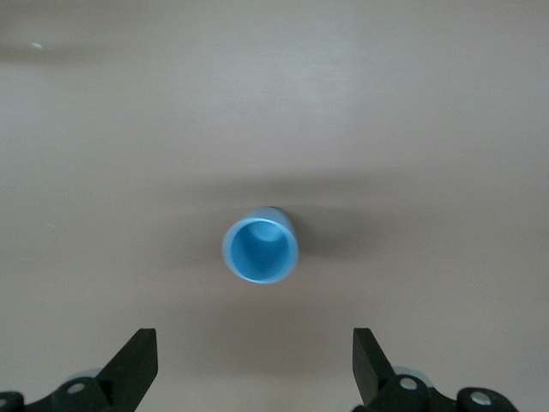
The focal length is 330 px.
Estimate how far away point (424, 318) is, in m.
0.487
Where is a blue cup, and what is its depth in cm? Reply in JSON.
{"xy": [260, 244], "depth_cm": 46.5}
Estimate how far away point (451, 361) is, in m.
0.502
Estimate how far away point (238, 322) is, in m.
0.510
